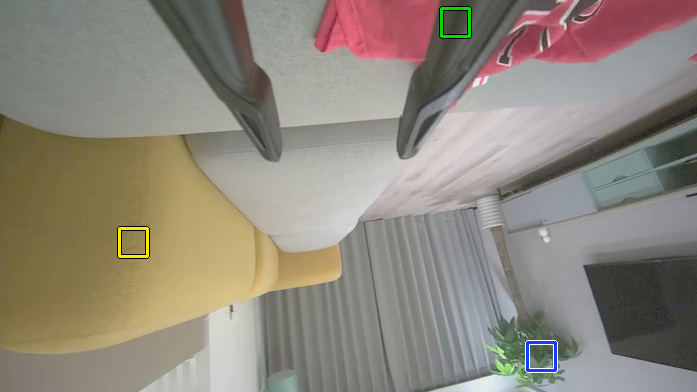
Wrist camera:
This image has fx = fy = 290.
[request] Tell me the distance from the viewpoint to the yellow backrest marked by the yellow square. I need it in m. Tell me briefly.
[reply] 0.49 m.
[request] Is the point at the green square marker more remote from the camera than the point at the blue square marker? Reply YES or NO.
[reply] NO
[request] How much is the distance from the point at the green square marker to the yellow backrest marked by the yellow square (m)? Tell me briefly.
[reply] About 0.59 m.
